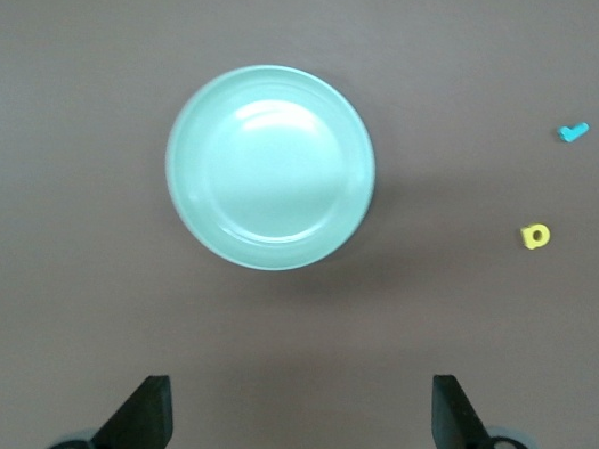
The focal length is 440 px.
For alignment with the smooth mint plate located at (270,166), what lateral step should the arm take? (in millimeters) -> Left 50mm.
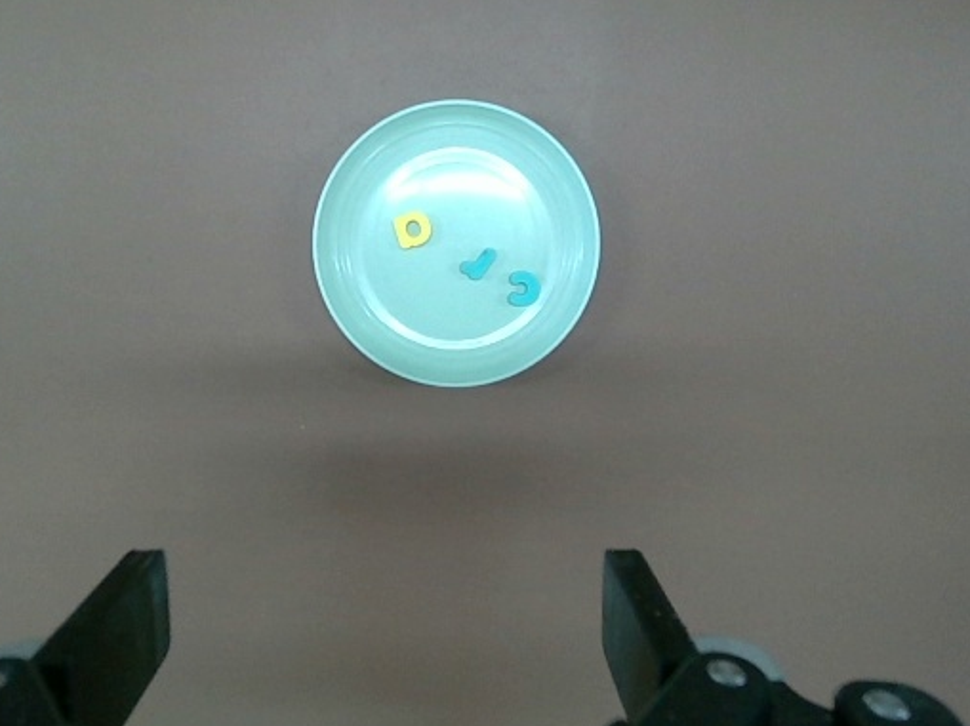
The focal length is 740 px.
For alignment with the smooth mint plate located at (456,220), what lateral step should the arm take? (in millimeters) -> Right 25mm.
